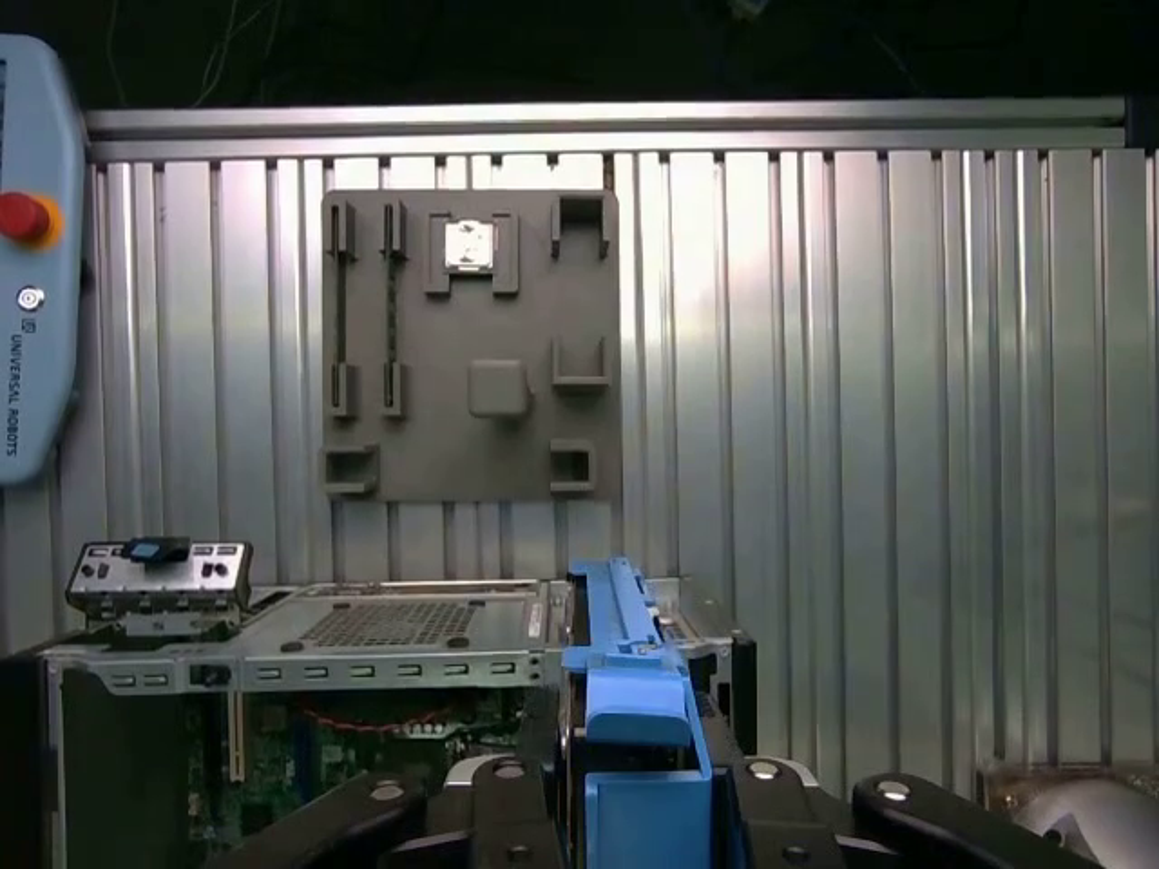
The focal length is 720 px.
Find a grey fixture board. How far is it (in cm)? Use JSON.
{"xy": [473, 303], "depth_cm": 49.8}
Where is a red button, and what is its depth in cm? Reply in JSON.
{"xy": [29, 230], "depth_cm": 45.0}
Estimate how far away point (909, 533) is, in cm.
51.6
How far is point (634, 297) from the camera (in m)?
0.509
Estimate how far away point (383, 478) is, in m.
0.497
